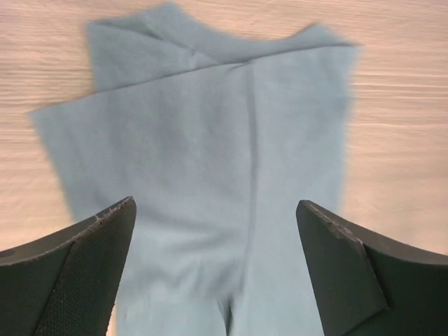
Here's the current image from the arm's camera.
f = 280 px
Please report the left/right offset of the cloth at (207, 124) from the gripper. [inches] 0.5 in left
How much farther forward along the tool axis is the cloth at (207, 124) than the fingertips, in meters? 0.121 m
